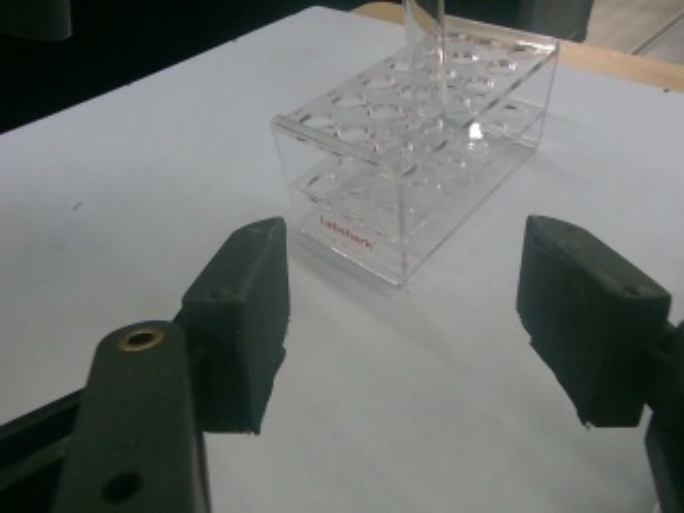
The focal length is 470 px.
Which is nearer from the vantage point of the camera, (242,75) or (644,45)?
(242,75)

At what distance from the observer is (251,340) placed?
0.080 m

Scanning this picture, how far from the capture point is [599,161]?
0.294m

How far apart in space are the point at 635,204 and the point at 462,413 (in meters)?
0.173

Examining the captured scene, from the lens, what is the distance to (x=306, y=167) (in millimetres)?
241

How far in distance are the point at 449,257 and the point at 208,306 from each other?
0.193 m

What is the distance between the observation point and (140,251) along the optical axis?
0.285 meters

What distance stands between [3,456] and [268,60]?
456 mm

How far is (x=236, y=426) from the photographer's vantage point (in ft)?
0.267

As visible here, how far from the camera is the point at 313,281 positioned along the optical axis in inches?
9.88

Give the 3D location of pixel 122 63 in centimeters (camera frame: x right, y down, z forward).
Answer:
(-29.6, -26.3, 64.7)

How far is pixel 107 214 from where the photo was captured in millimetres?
313

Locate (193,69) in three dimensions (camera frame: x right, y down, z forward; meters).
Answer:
(-0.146, -0.185, 0.468)

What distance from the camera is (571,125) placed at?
0.326 metres

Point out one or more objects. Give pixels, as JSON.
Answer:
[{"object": "clear tube", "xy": [422, 37]}, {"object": "clear acrylic rack", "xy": [411, 161]}]

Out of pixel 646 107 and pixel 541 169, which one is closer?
pixel 541 169

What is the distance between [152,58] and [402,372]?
2.135 feet

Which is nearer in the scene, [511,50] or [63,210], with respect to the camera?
[511,50]
